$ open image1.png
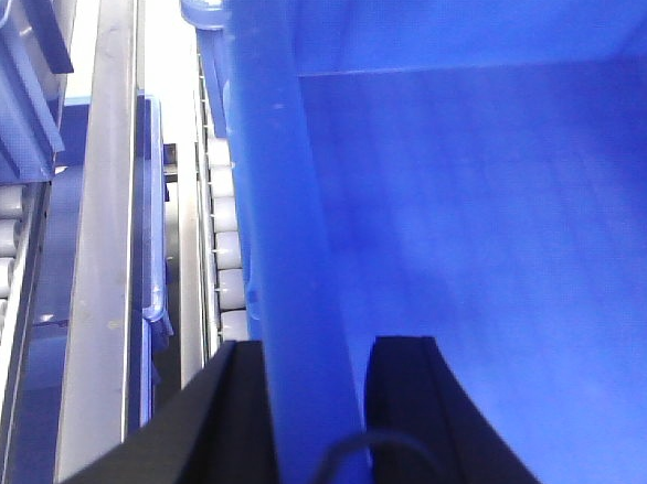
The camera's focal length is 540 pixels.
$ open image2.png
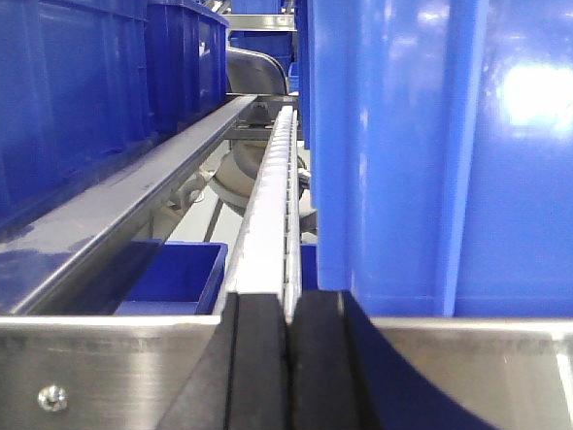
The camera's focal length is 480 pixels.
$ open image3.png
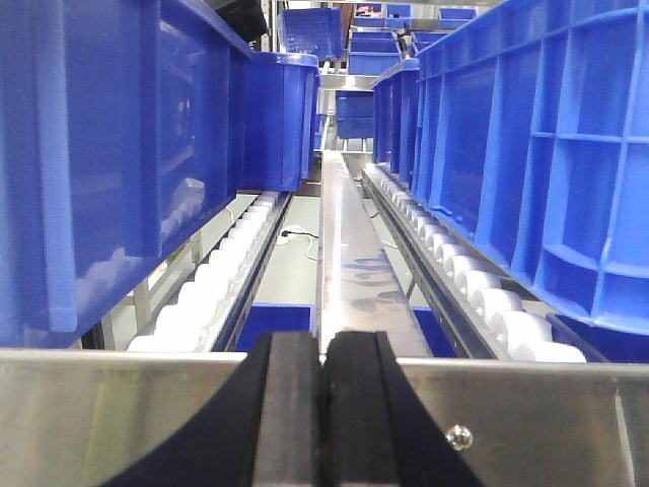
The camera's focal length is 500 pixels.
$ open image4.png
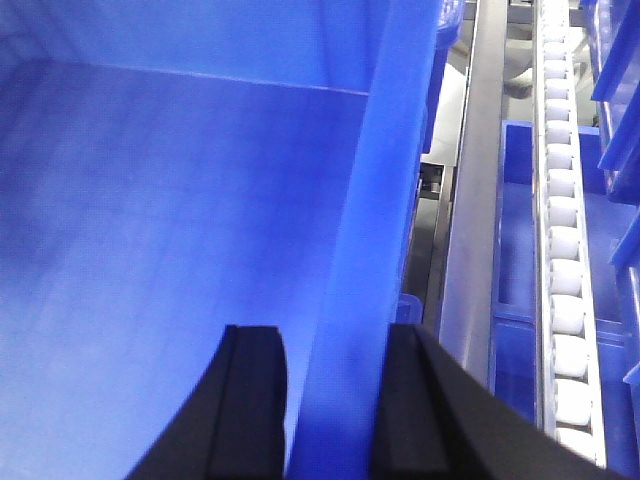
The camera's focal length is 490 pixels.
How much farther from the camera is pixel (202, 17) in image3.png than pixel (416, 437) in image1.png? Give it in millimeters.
271 mm
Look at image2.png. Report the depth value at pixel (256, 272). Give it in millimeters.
258 mm
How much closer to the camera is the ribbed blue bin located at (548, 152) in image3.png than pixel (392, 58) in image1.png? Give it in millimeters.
65 mm
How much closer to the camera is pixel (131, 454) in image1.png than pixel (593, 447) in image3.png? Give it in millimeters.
75 mm
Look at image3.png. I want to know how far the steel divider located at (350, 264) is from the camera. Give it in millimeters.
361 mm
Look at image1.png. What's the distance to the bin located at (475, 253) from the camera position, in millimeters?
295 mm
